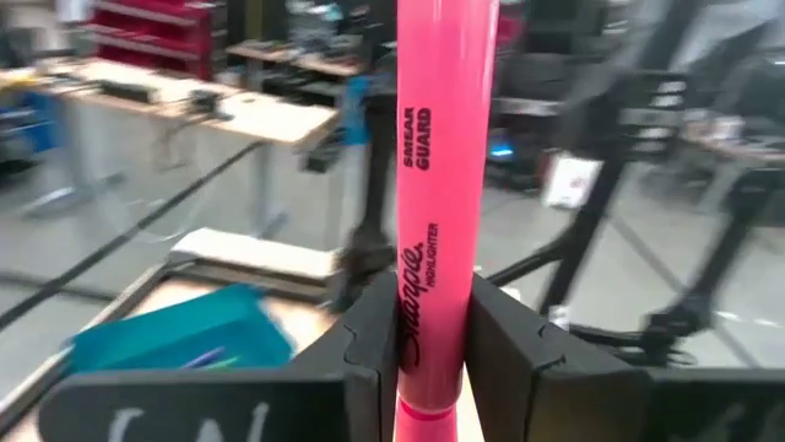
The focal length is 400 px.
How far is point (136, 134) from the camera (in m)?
3.664
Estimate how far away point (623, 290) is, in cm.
278.2
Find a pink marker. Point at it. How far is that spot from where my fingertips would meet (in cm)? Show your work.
Where the fingertips would meet: pixel (432, 294), depth: about 11.0 cm
Pink marker: pixel (445, 28), depth: about 6.6 cm
Ahead = object depth - fingertip depth = 6.6 - 11.0 = -4.4 cm
Right of the fingertips: about -0.2 cm
Down from the fingertips: about -5.2 cm
Straight-line distance = sqrt(ahead^2 + right^2 + down^2) = sqrt((-4.4)^2 + (-0.2)^2 + (-5.2)^2) = 6.8 cm
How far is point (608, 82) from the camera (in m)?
0.254
